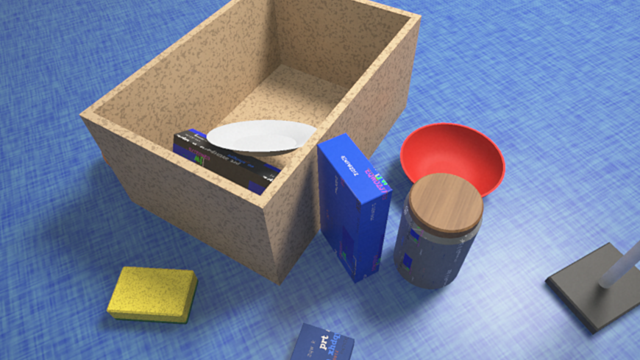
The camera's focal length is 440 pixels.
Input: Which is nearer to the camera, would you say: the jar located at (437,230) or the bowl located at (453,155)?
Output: The jar, I think.
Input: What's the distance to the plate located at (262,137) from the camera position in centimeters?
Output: It's about 62.2 cm away.
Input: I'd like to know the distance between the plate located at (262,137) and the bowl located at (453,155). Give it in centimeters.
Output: Just about 29.0 cm.
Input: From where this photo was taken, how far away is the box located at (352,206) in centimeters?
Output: Close to 44.5 cm.
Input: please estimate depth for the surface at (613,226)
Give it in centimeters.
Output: Its depth is about 59.8 cm.
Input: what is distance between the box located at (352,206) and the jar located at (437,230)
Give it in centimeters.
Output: roughly 8.9 cm
